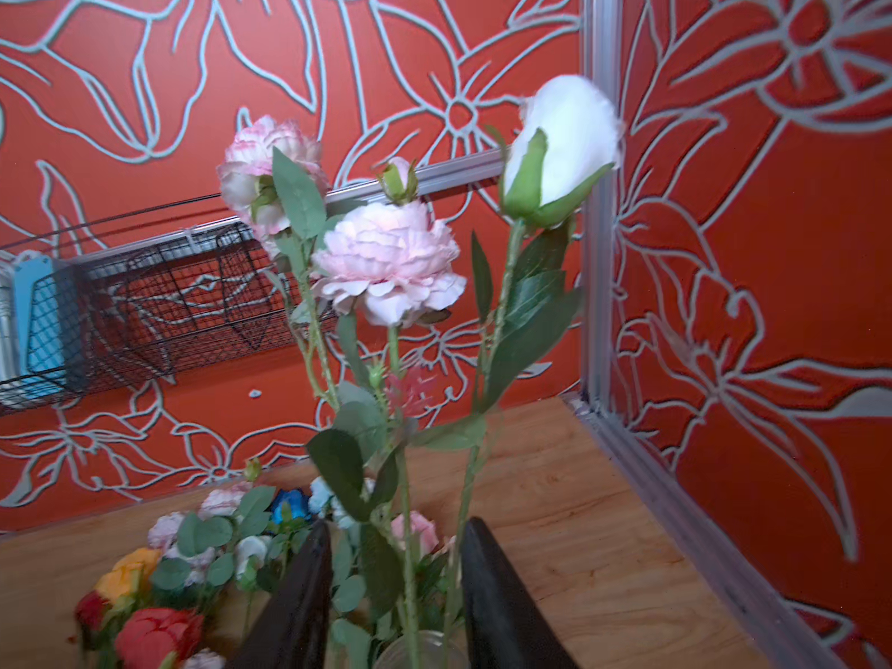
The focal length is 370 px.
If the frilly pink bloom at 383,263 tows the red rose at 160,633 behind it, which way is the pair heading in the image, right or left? right
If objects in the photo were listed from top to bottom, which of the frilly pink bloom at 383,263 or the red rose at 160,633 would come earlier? the frilly pink bloom
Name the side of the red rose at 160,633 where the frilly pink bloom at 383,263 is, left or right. right
